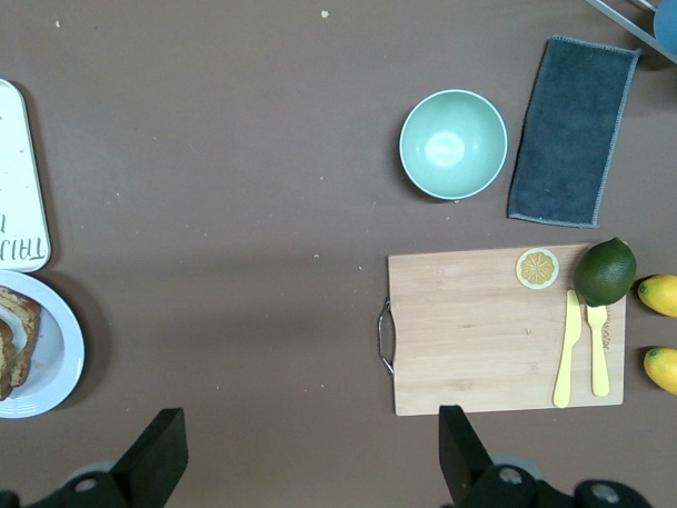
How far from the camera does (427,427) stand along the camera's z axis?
2.094 ft

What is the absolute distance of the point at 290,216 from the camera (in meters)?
0.603

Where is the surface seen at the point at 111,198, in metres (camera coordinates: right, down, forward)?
(-0.321, -0.079, 0.607)

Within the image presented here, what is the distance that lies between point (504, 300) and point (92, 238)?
23.31 inches

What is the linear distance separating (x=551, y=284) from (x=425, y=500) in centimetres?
38.0

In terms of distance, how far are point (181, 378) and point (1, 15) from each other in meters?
0.554

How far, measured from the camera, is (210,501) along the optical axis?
0.667 m

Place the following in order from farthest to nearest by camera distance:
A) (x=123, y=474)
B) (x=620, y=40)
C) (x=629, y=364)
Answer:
(x=629, y=364), (x=620, y=40), (x=123, y=474)

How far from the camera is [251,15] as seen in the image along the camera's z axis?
0.567 metres

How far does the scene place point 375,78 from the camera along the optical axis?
1.885ft

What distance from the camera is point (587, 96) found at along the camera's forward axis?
0.568m

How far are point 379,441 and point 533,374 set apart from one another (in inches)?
9.70

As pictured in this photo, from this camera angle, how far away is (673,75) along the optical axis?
0.569 m

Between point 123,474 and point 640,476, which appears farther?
point 640,476

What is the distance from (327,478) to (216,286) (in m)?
0.340

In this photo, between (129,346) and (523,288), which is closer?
(523,288)

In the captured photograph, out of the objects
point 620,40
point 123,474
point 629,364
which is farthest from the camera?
point 629,364

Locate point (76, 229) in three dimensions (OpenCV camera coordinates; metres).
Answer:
(-0.377, -0.035, 0.616)

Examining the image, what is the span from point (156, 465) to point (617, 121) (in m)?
0.664

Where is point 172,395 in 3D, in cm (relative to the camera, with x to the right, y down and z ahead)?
(-24.9, 21.3, 64.5)

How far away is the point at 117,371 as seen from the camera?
25.35 inches

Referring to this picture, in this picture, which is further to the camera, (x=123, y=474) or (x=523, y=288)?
(x=523, y=288)

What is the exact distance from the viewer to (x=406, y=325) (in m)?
0.610
